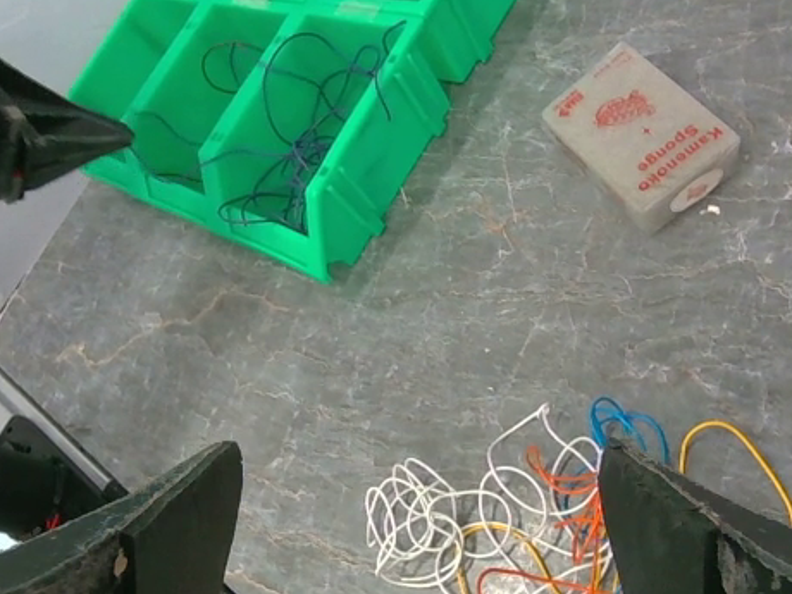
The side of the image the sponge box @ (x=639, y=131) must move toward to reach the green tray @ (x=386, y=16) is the left.
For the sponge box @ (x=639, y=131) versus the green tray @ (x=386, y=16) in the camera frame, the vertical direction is down.
